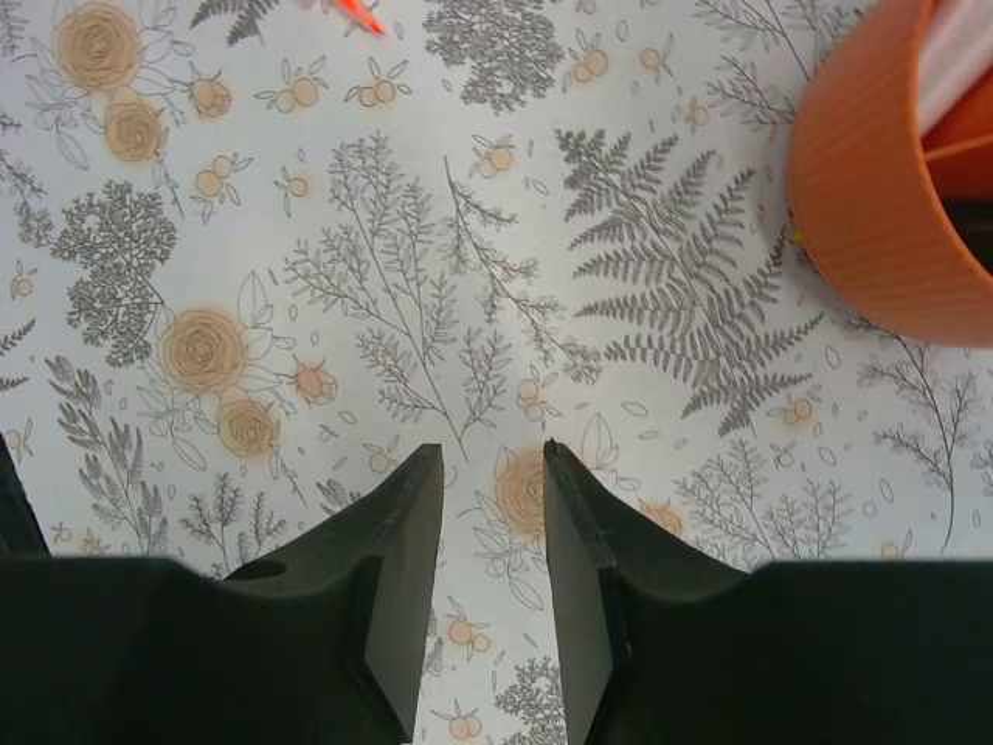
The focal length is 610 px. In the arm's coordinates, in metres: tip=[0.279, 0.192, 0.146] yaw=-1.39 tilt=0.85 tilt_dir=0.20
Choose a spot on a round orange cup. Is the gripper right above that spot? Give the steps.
Round orange cup: at (880, 239)
Going straight down, the gripper lands at: (501, 415)
Error right in the image: about 0.128 m
Error up in the image: about 0.064 m
Image right, in the arm's axes = (cos(yaw), sin(yaw)) = (cos(-1.39), sin(-1.39)) = (0.180, -0.984)
Image up, in the arm's axes = (-sin(yaw), cos(yaw)) = (0.984, 0.180)
Move = error right * image right + error up * image up = 0.128 * (0.180, -0.984) + 0.064 * (0.984, 0.180) = (0.086, -0.114) m
Goal = tip + move = (0.279, 0.192) + (0.086, -0.114) = (0.365, 0.078) m
Length of the move = sqrt(0.086^2 + (-0.114)^2) = 0.143 m
Lined up (within 0.02 m)? 0.143 >= 0.02, so no
